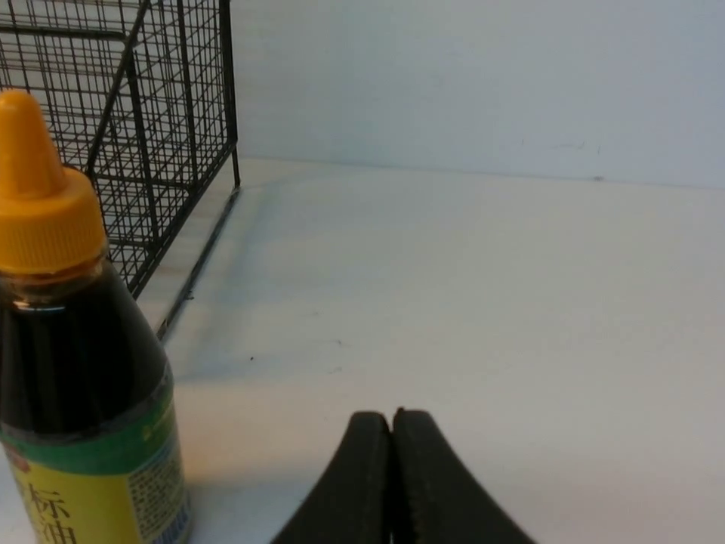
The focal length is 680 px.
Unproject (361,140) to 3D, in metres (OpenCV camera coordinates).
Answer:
(-0.001, -0.104, 0.543)

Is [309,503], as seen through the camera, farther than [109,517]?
No

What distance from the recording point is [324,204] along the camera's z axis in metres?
0.51

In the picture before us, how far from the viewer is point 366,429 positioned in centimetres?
10.6

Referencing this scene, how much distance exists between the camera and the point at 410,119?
52.9 cm

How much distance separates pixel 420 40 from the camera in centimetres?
49.4

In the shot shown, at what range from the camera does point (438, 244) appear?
18.24 inches

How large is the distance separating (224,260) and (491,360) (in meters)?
0.18

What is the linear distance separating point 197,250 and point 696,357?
0.31 meters

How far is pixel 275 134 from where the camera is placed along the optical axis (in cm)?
54.8

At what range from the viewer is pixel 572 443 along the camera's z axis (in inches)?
12.81

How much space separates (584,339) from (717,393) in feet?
0.23

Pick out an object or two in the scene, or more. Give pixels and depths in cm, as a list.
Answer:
- squat bottle (81,394): 20.4 cm

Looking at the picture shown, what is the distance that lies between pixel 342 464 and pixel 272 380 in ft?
0.87

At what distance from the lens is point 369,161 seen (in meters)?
0.55

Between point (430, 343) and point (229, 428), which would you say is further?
point (430, 343)

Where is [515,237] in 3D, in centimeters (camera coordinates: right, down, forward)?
(10.6, -2.4, 47.3)

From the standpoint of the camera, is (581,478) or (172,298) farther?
(172,298)
